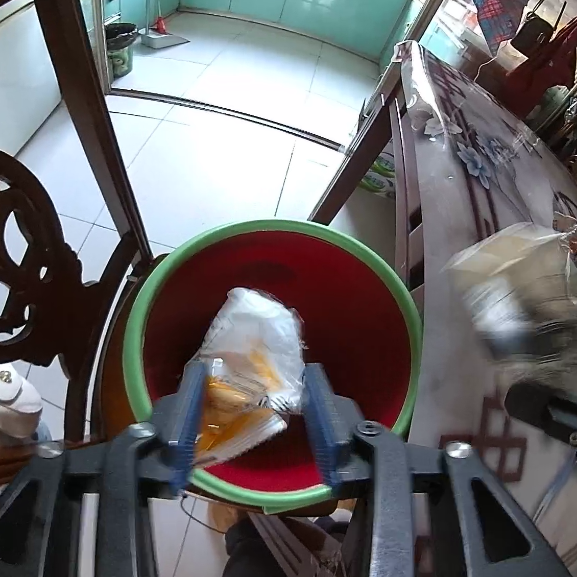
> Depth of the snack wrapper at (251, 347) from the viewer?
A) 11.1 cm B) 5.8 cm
A) 11.1 cm
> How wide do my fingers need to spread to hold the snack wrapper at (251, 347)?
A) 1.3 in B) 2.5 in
A) 1.3 in
